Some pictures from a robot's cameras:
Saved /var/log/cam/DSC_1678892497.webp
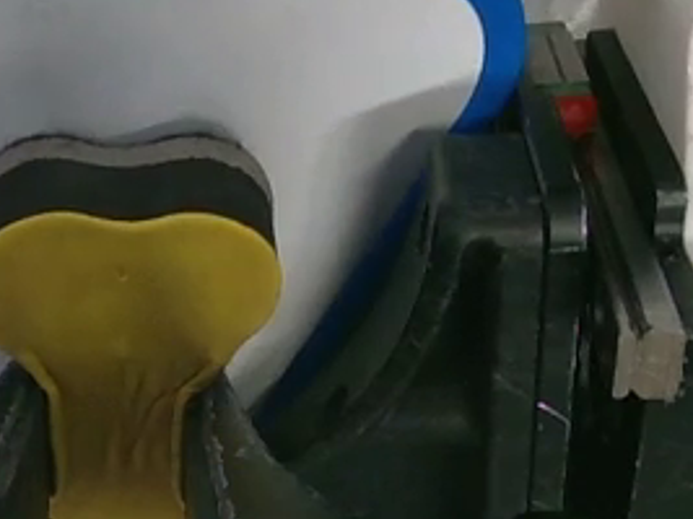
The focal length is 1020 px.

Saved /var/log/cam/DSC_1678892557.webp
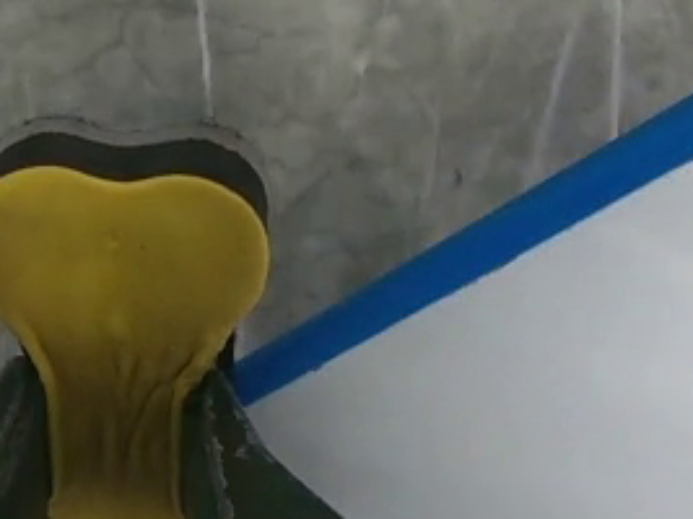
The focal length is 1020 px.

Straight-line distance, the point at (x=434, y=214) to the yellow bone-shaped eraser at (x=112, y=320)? Approximately 11.4 centimeters.
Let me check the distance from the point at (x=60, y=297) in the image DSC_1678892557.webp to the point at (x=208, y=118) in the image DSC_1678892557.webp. Approximately 8.3 centimeters.
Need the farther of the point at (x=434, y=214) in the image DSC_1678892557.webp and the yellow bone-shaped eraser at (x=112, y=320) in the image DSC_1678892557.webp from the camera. The point at (x=434, y=214) in the image DSC_1678892557.webp.
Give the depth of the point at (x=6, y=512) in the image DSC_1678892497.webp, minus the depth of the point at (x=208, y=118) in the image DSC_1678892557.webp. -10.6 centimeters.
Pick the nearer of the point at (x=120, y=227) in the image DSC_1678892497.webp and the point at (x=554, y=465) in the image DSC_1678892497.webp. The point at (x=120, y=227) in the image DSC_1678892497.webp.
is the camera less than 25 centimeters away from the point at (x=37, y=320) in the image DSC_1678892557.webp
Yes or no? Yes.
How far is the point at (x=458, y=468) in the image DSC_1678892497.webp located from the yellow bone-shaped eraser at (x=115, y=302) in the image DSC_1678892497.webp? Approximately 6.0 centimeters.
